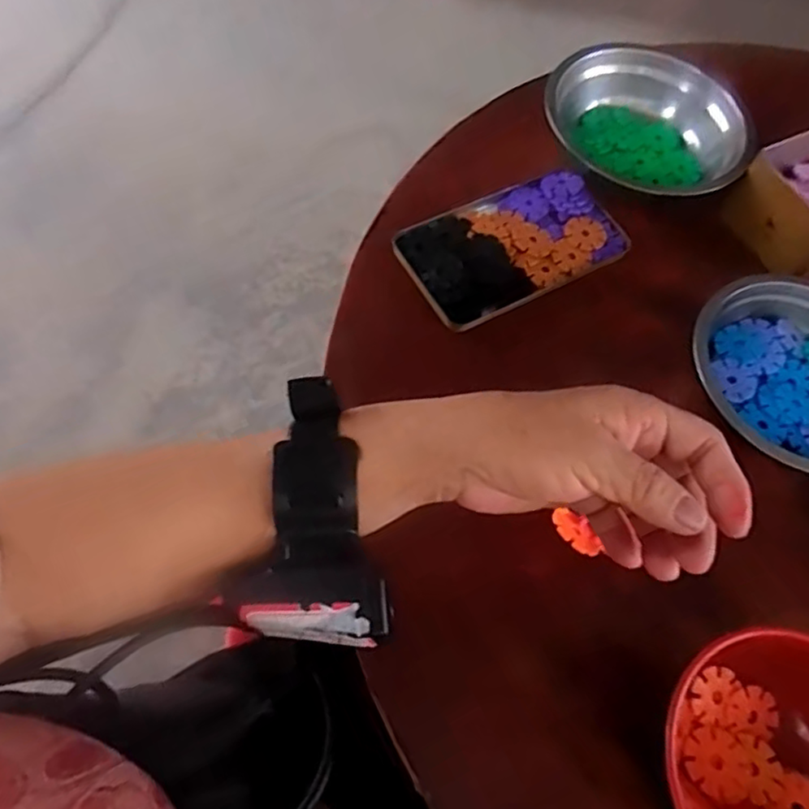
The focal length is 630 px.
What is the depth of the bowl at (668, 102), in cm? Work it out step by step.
Endpoints: (551, 73), (746, 169)
True size ~ 17.6 cm
Size in the image = sqrt((746 - 551)**2 + (169 - 73)**2) = 217 px
Depth = focal length * true size / size in the image = 630 * 17.6 / 217 = 51.1 cm
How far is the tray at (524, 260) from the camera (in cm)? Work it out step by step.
Endpoints: (419, 288), (599, 204)
True size ~ 15.1 cm
Size in the image = sqrt((599 - 419)**2 + (288 - 204)**2) = 199 px
Depth = focal length * true size / size in the image = 630 * 15.1 / 199 = 47.8 cm
